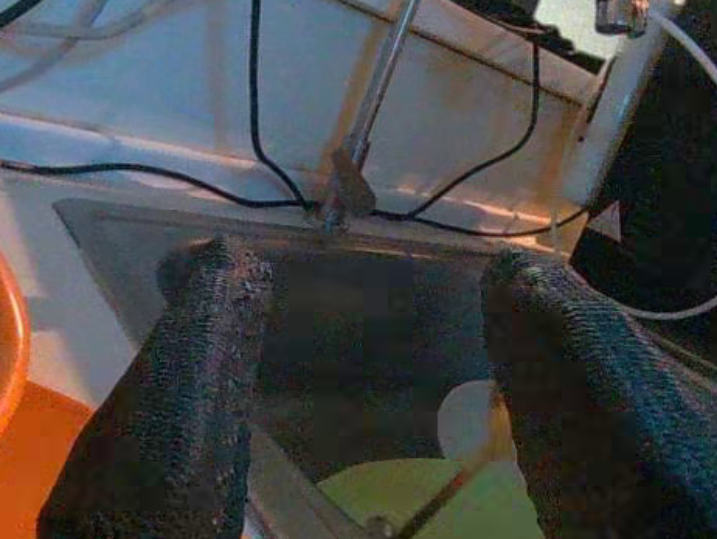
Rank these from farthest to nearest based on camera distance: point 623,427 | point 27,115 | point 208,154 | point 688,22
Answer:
point 688,22, point 208,154, point 27,115, point 623,427

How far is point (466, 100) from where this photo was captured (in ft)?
2.183

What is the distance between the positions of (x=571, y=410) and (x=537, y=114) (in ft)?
2.375

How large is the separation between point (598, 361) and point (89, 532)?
0.054 m

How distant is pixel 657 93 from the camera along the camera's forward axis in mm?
659

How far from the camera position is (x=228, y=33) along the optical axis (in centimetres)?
48.8

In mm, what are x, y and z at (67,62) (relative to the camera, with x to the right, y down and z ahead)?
(-207, -147, 425)

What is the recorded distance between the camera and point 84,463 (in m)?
0.061

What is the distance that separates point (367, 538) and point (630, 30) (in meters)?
0.369

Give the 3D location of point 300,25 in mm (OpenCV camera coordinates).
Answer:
(-50, -208, 521)

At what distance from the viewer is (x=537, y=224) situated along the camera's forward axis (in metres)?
0.830

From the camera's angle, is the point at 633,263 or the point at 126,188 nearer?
the point at 126,188

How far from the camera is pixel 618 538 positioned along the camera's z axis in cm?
6.4

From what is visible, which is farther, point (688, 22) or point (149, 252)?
point (688, 22)

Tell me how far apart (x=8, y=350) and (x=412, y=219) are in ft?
1.849

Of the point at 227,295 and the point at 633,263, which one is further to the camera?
the point at 633,263

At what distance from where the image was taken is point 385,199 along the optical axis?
2.157 feet

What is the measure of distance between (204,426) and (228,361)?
1.0 centimetres

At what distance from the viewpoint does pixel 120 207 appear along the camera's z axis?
1.348 ft

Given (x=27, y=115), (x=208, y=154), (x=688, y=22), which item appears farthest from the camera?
(x=688, y=22)

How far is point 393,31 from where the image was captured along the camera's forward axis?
0.521 meters

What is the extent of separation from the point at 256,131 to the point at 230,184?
5.1 cm

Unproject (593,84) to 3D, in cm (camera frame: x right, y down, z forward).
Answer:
(27.6, -21.8, 74.4)
